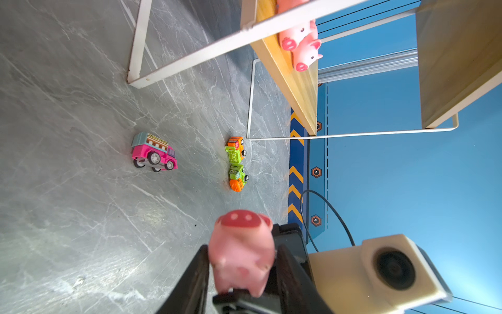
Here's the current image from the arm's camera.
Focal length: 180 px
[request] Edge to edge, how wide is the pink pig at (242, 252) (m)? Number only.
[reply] 0.032
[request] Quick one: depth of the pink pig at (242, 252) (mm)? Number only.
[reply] 81
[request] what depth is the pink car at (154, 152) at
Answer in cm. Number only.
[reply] 19.9
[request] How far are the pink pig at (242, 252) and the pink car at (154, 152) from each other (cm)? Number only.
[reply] 16.2
